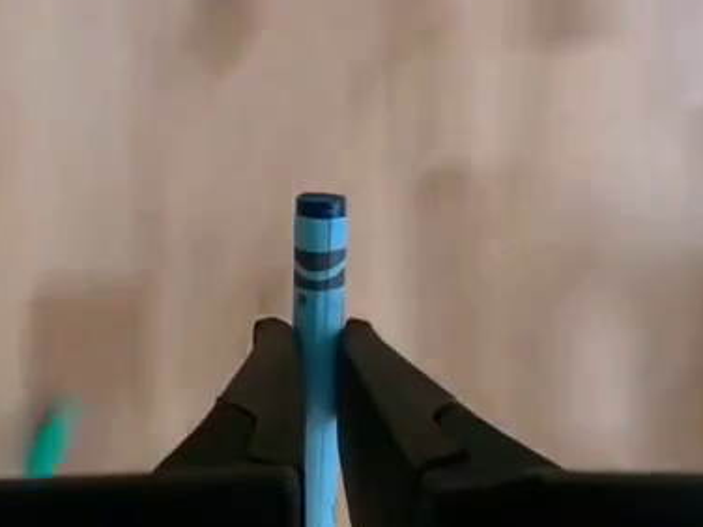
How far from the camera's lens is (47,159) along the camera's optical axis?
0.189 m

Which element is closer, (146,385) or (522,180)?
(146,385)

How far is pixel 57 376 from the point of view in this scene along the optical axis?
191 millimetres

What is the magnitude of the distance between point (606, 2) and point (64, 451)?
26.6cm

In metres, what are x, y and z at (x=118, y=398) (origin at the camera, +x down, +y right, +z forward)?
(0.046, -0.079, 0.197)

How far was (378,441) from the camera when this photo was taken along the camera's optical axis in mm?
74

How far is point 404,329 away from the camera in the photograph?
0.230 meters

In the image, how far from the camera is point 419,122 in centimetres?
23.1

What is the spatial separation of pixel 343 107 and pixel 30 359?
0.139 metres

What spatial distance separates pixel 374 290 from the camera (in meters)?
0.226

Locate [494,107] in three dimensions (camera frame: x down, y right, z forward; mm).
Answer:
(-60, 54, 240)

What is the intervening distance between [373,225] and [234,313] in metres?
0.060

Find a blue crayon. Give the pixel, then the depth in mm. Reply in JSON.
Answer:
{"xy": [316, 314], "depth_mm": 95}

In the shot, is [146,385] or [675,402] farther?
[675,402]

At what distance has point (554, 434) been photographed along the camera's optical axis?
24.9cm

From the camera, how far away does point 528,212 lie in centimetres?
24.5

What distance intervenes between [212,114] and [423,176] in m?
0.081

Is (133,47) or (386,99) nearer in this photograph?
(133,47)
